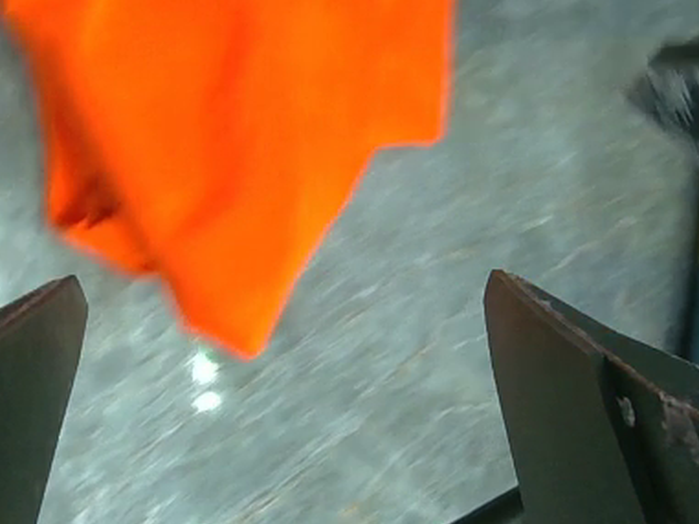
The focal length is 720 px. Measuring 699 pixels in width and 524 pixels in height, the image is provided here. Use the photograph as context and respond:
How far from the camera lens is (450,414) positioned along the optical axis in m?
0.43

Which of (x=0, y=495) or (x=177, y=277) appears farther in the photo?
(x=177, y=277)

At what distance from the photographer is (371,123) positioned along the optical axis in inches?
11.08

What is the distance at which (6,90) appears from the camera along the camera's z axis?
8.42 inches

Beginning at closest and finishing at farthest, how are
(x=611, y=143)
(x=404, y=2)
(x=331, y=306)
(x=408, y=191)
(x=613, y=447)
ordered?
1. (x=613, y=447)
2. (x=404, y=2)
3. (x=331, y=306)
4. (x=408, y=191)
5. (x=611, y=143)

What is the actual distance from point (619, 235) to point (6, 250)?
0.45 m

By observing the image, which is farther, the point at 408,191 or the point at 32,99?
the point at 408,191

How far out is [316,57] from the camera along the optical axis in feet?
0.79

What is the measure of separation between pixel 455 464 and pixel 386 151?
20.2cm

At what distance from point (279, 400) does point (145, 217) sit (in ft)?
0.44

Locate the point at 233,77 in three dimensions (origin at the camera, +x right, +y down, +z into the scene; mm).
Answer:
(-37, -59, 224)

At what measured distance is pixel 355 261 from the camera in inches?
13.59

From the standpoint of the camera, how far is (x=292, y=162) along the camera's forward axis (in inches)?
9.19

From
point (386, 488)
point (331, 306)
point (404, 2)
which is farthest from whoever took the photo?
point (386, 488)

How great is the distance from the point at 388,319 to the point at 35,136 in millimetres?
202

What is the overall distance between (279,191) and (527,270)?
0.875 feet

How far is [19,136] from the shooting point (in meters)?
0.22

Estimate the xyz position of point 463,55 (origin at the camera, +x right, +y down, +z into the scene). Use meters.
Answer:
(0.060, -0.108, 0.376)

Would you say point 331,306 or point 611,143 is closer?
point 331,306

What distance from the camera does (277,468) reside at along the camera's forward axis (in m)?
0.33

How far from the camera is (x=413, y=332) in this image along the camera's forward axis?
0.39 m

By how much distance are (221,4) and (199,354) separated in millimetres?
138

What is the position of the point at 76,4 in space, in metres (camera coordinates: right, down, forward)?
(-0.078, -0.074, 0.196)
